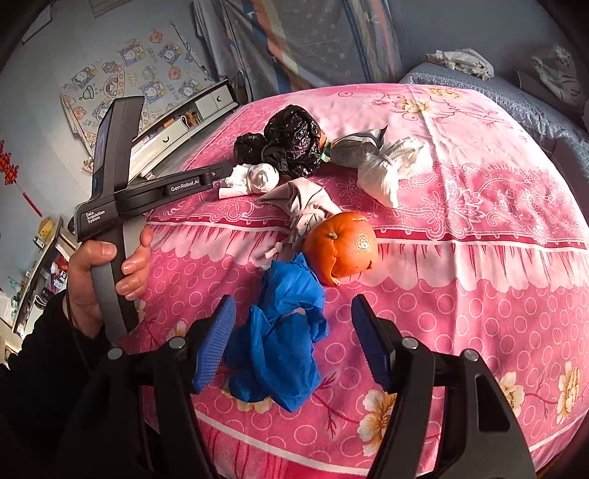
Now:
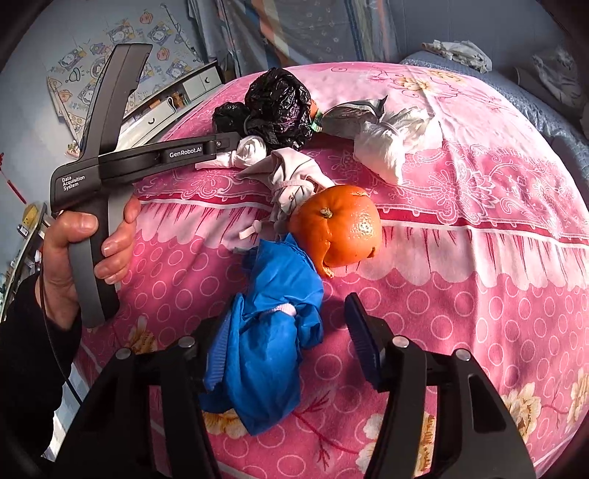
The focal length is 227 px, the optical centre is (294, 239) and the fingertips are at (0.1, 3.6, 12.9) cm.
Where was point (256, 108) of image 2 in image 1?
[273, 138]
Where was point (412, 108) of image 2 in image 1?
[405, 139]
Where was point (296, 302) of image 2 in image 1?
[307, 306]
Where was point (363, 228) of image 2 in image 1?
[361, 246]
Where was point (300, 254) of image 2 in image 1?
[307, 270]
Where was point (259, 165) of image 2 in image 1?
[276, 192]
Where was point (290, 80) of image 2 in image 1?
[303, 115]
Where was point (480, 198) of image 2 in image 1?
[467, 214]
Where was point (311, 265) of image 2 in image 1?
[315, 278]
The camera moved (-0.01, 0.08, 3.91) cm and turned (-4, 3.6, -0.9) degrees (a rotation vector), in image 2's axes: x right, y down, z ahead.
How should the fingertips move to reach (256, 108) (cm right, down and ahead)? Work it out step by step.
In image 1: (273, 138)
Lens distortion: too large to triangulate
Estimated depth ≈ 20.5 cm
Right of the camera ≈ -4.0 cm
Down from the camera ≈ -13.7 cm
Offset = (right, down, depth) − fingertips = (-4.0, -13.7, 20.5) − (0.1, 3.6, 12.9) = (-4.1, -17.3, 7.6) cm
Would closing now pinch that exact spot? no
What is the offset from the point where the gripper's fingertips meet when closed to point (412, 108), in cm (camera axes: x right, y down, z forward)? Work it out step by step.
In image 1: (405, 139)
Lens distortion: too large to triangulate
Estimated depth ≈ 15.4 cm
Right of the camera ≈ 10.3 cm
Down from the camera ≈ -11.4 cm
Offset = (right, down, depth) − fingertips = (10.3, -11.4, 15.4) − (0.1, 3.6, 12.9) = (10.2, -15.0, 2.5) cm
Would closing now pinch that exact spot? no
